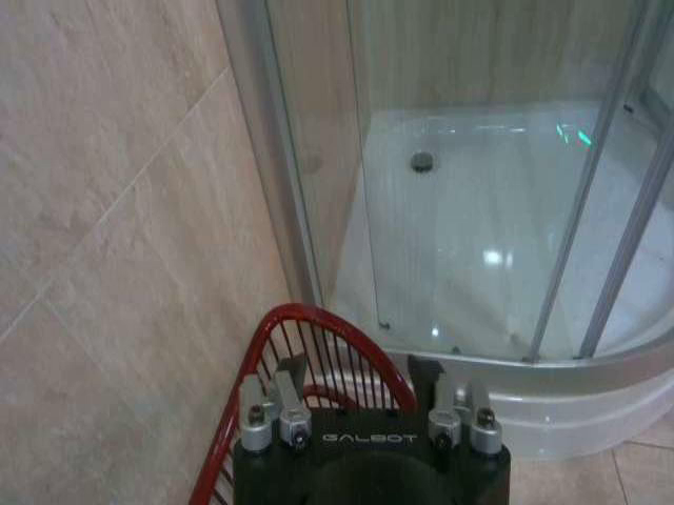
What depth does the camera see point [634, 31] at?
31.1 cm
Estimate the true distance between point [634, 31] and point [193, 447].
50.5 cm
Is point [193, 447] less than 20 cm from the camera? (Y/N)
N
